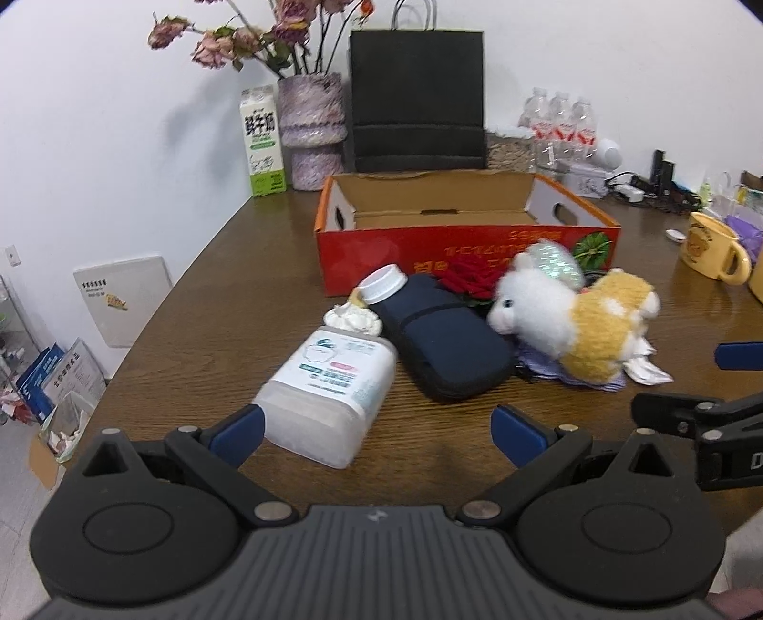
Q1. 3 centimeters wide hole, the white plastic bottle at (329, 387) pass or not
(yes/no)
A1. No.

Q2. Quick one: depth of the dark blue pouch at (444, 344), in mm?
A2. About 248 millimeters.

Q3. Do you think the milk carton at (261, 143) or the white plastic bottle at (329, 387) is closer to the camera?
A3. The white plastic bottle.

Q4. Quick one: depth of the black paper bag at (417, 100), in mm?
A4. About 577 millimeters.

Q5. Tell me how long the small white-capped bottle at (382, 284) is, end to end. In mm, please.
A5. About 41 millimeters.

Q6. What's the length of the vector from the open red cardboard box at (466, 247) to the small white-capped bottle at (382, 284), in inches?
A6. About 3.7 inches.

